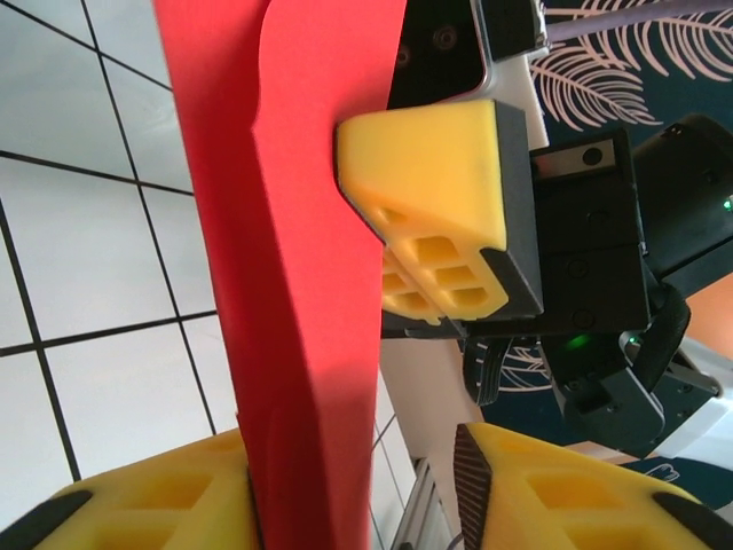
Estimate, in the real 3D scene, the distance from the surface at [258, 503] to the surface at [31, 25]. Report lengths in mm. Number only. 333
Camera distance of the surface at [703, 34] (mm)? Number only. 623
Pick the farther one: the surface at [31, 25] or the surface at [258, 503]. surface at [31, 25]
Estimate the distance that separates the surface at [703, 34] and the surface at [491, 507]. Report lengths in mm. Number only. 806
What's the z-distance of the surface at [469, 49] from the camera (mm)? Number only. 159
